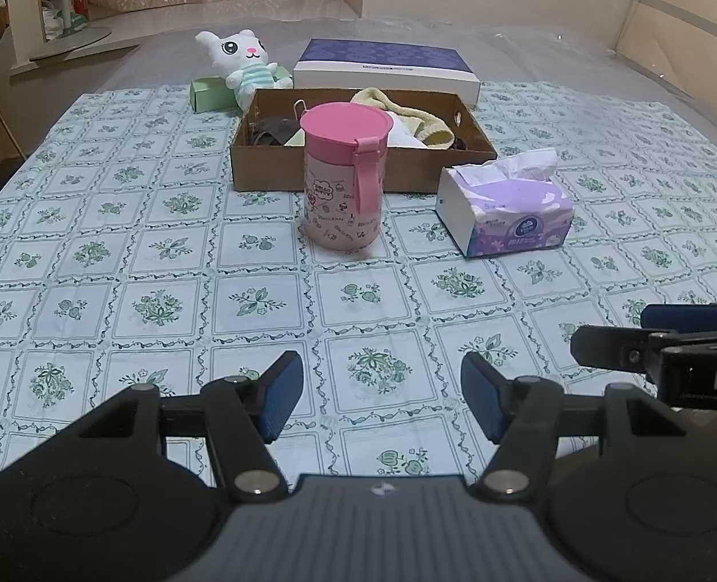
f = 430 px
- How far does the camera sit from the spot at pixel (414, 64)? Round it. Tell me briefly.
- Around 0.76 metres.
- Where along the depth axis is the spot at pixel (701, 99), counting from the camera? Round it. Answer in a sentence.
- It's about 1.11 metres away.
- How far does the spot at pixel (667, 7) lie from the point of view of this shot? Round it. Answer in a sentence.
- The spot at pixel (667, 7) sits about 1.14 metres away.
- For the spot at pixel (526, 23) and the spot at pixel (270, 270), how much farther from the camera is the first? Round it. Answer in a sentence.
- My estimate is 0.98 metres.
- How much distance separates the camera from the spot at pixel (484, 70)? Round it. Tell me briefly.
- Roughly 0.94 metres from the viewpoint.
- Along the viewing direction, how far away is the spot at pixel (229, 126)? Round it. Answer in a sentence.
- I'd say 0.65 metres.
